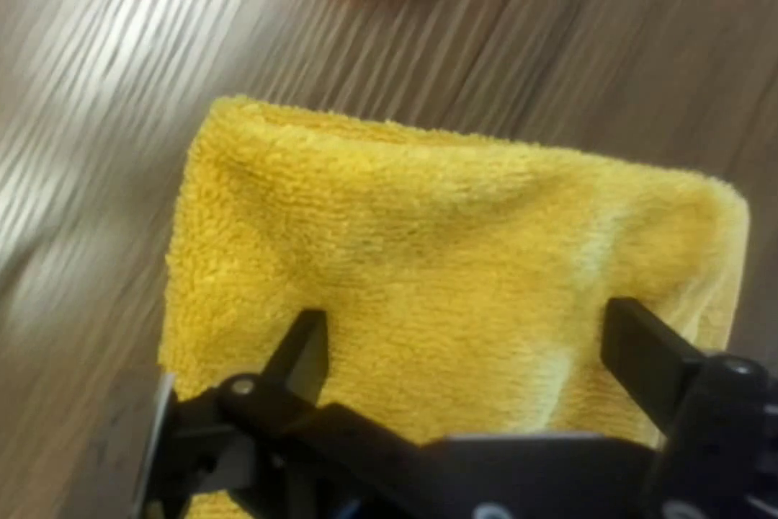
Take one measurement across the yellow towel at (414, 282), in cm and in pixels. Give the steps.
Real span ~ 17.2 cm
Endpoints: (170, 242), (729, 334)
Span in the image = sqrt((729 - 170)**2 + (334 - 242)**2) = 567 px
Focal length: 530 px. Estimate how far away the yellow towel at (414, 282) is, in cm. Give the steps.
Distance from the camera = focal length * real span / span in the image = 530 * 17.2 / 567 = 16.1 cm
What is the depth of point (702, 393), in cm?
9.8
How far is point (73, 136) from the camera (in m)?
0.14
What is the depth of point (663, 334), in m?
0.13
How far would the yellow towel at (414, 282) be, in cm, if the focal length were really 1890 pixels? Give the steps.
Distance from the camera = focal length * real span / span in the image = 1890 * 17.2 / 567 = 57.3 cm
